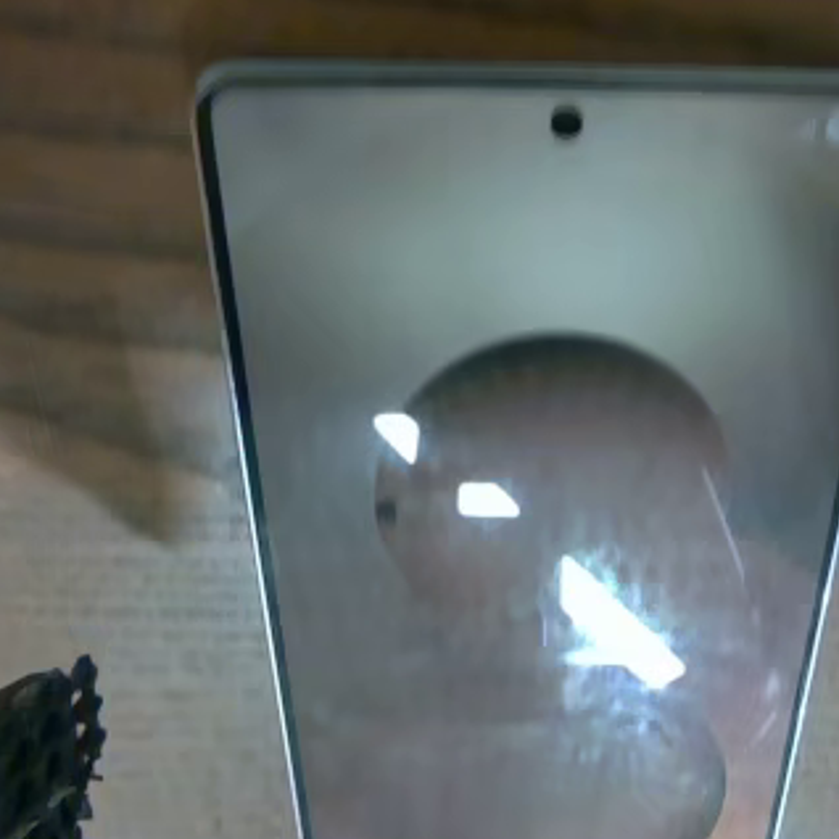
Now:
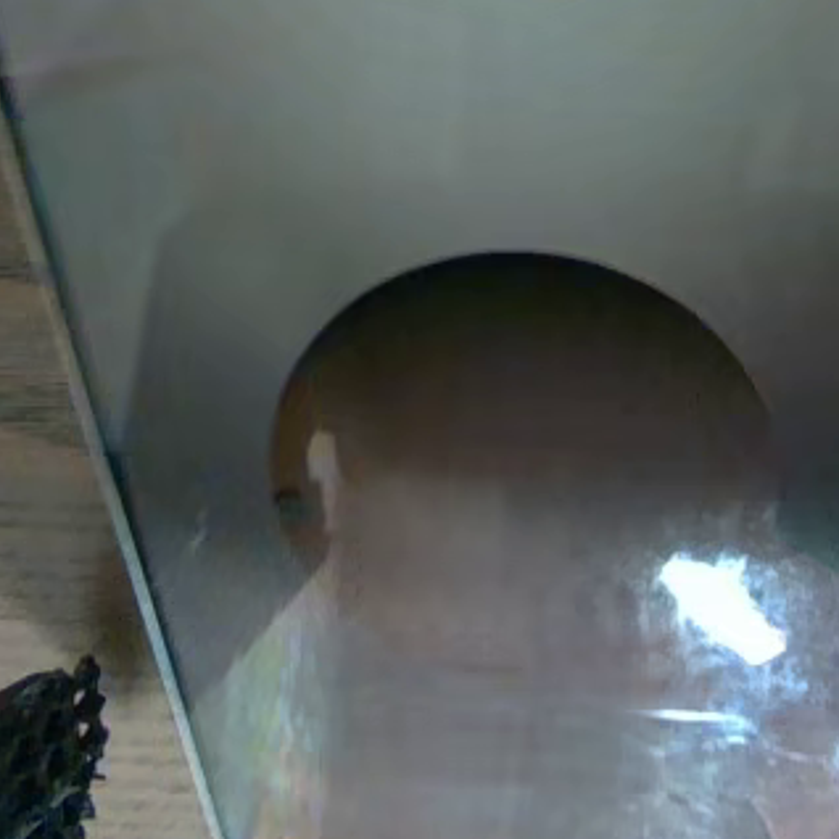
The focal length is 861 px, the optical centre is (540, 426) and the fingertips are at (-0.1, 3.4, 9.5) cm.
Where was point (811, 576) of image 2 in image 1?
[752, 552]
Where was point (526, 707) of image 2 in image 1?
[545, 658]
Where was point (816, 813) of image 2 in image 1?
[754, 733]
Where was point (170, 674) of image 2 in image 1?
[271, 646]
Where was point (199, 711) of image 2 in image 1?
[291, 676]
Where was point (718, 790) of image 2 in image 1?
[684, 716]
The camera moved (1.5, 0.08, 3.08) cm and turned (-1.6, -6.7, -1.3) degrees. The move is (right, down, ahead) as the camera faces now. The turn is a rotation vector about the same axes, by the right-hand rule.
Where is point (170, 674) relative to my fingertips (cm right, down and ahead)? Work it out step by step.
In image 1: (271, 646)
Lens distortion: small
Corrected for the turn = (271, 646) rotated by (1.6, 6.7, 1.3) degrees = (375, 610)
Disparity in x = 375 − 170 = 205 px
Pixels from centre = 375 − 540 = -165 px
Depth = (focal length × move right − pixels from centre × move ahead) ÷ disparity = (861 × 1.5 − (-165) × 3.08) ÷ 205 = (1291.5 − (-508.2)) ÷ 205 = 1799.7 ÷ 205 = 8.8 cm
Right of the camera = (x − centre x) × depth ÷ focal length = (170 − 540) × 8.8 ÷ 861 = -3.8 cm
Down from the camera = (y − centre y) × depth ÷ focal length = (674 − 426) × 8.8 ÷ 861 = 2.5 cm
Offset = (right, down, depth) − fingertips = (-3.8, 2.5, 8.8) − (-0.1, 3.4, 9.5) = (-3.7, -0.9, -0.7) cm
Would the fingertips close on that exact spot? maybe
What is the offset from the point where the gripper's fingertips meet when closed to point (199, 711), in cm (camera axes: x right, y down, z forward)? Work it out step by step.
In image 1: (291, 676)
Lens distortion: small
Corrected for the turn = (291, 676) rotated by (1.6, 6.7, 1.3) degrees = (393, 640)
Disparity in x = 393 − 199 = 194 px
Pixels from centre = 393 − 540 = -147 px
Depth = (focal length × move right − pixels from centre × move ahead) ÷ disparity = (861 × 1.5 − (-147) × 3.08) ÷ 194 = (1291.5 − (-452.76)) ÷ 194 = 1744.26 ÷ 194 = 9.0 cm
Right of the camera = (x − centre x) × depth ÷ focal length = (199 − 540) × 9.0 ÷ 861 = -3.6 cm
Down from the camera = (y − centre y) × depth ÷ focal length = (711 − 426) × 9.0 ÷ 861 = 3.0 cm
Offset = (right, down, depth) − fingertips = (-3.6, 3.0, 9.0) − (-0.1, 3.4, 9.5) = (-3.5, -0.4, -0.5) cm
Would the fingertips close on that exact spot? maybe
